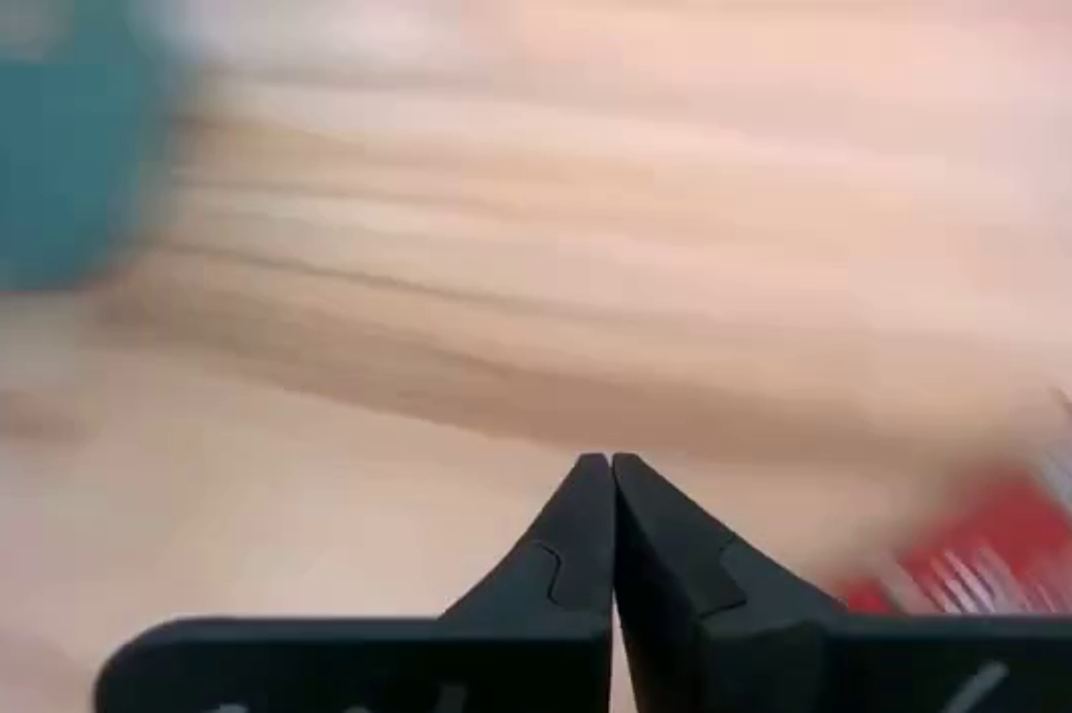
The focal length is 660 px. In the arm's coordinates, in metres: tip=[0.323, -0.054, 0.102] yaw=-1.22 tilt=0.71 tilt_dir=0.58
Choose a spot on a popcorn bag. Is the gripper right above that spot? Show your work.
Popcorn bag: at (1066, 542)
Where the gripper would land: (653, 536)
Offset right in the picture ≈ 0.125 m
Offset up in the picture ≈ -0.003 m
Picture right, in the arm's axes = (cos(yaw), sin(yaw)) = (cos(-1.22), sin(-1.22)) = (0.344, -0.939)
Picture up, in the arm's axes = (-sin(yaw), cos(yaw)) = (0.939, 0.344)
Move = offset right × picture right + offset up × picture up = 0.125 × (0.344, -0.939) + (-0.003) × (0.939, 0.344) = (0.040, -0.118) m
New position = tip + move = (0.323, -0.054) + (0.040, -0.118) = (0.363, -0.172) m
Length of the move = √(0.040² + (-0.118)²) = 0.125 m
Lined up (within 0.02 m)? 0.125 ≥ 0.02, so no
